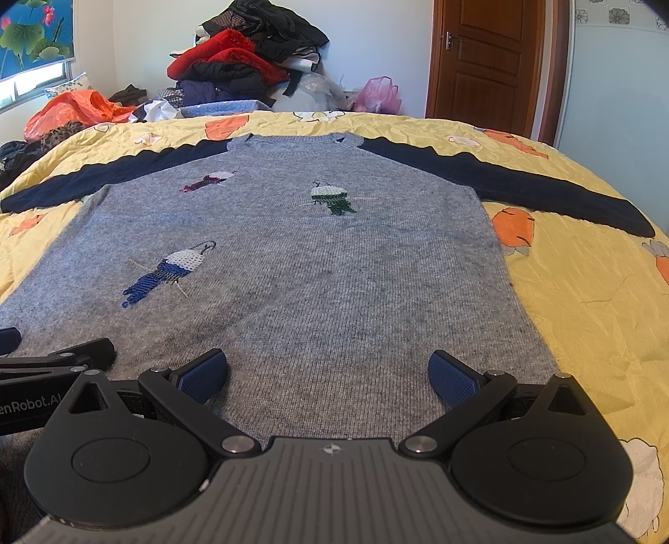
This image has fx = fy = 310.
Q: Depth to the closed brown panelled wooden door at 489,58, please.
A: 1569 millimeters
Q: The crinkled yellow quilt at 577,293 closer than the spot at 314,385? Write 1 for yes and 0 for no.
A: 0
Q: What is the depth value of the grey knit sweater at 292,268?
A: 220 millimeters
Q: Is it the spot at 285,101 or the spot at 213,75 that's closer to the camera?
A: the spot at 213,75
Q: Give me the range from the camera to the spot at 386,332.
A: 177 millimeters
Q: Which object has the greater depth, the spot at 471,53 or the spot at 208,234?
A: the spot at 471,53
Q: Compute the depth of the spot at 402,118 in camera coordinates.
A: 602 millimeters
